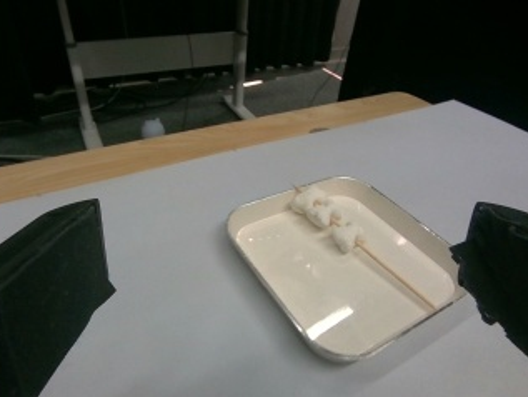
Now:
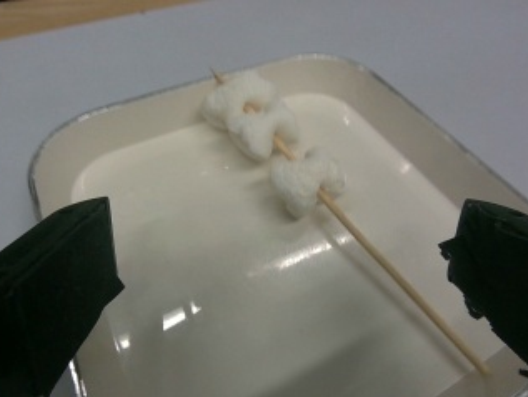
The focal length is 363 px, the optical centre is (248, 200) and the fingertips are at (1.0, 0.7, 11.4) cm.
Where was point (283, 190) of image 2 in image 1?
[340, 239]
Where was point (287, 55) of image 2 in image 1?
[328, 177]
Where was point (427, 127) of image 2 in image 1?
[400, 212]
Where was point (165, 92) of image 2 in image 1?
[275, 195]
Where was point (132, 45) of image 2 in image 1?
[236, 169]
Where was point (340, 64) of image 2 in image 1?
[354, 181]
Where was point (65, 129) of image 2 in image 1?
[235, 211]
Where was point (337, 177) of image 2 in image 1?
[362, 233]
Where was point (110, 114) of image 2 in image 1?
[253, 205]
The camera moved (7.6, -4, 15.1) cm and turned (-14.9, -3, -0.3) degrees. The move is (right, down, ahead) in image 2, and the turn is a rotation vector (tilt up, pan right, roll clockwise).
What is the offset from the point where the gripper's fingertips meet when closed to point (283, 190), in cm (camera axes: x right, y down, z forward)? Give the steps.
Same point in image 1: (340, 239)
Lens distortion: small
Without the rotation = (340, 239) rotated by (14.9, 3, 0.3) degrees = (361, 144)
Shift in x = 361 − 283 = 78 px
Pixels from centre = 361 − 248 = 113 px
Depth = (focal length × move right − pixels from centre × move ahead) ÷ shift = (363 × 7.6 − 113 × 15.1) ÷ 78 = (2758.8 − 1706.3) ÷ 78 = 1052.5 ÷ 78 = 13.5 cm
Right of the camera = (x − centre x) × depth ÷ focal length = (283 − 248) × 13.5 ÷ 363 = 1.3 cm
Down from the camera = (y − centre y) × depth ÷ focal length = (190 − 200) × 13.5 ÷ 363 = -0.4 cm
From the fingertips = (right, down, depth) − fingertips = (1.3, -0.4, 13.5) − (1.0, 0.7, 11.4) = (0.3, -1.1, 2.1) cm
Between the fingers? no
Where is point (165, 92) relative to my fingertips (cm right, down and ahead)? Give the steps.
Same point in image 1: (275, 195)
Lens distortion: small
Without the rotation = (275, 195) rotated by (14.9, 3, 0.3) degrees = (296, 98)
Shift in x = 296 − 165 = 131 px
Pixels from centre = 296 − 248 = 48 px
Depth = (focal length × move right − pixels from centre × move ahead) ÷ shift = (363 × 7.6 − 48 × 15.1) ÷ 131 = (2758.8 − 724.8) ÷ 131 = 2034 ÷ 131 = 15.5 cm
Right of the camera = (x − centre x) × depth ÷ focal length = (165 − 248) × 15.5 ÷ 363 = -3.5 cm
Down from the camera = (y − centre y) × depth ÷ focal length = (92 − 200) × 15.5 ÷ 363 = -4.6 cm
From the fingertips = (right, down, depth) − fingertips = (-3.5, -4.6, 15.5) − (1.0, 0.7, 11.4) = (-4.5, -5.3, 4.1) cm
Between the fingers? no
